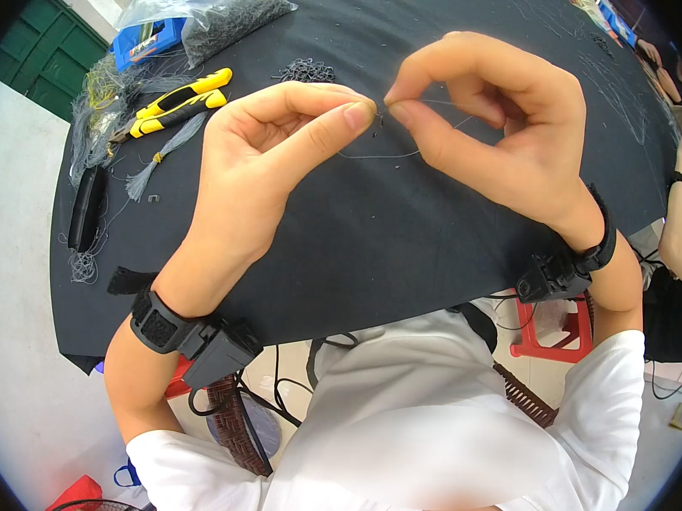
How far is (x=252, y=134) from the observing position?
0.116m

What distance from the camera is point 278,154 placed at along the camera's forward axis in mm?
97

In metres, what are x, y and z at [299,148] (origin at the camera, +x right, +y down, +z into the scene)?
(-0.017, -0.043, 0.097)

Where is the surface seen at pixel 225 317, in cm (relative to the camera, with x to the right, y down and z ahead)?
(-8.9, 4.8, 18.3)

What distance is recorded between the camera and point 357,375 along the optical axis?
0.285 m

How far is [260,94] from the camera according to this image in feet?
0.343

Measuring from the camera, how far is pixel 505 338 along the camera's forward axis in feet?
2.859

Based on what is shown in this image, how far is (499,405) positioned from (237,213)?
0.259 metres

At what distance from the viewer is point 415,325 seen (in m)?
0.313

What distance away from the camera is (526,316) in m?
0.748

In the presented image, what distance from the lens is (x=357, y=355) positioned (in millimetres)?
309

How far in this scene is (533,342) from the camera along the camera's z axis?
2.308 feet

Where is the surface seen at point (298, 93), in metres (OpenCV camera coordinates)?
(-0.019, -0.076, 0.103)
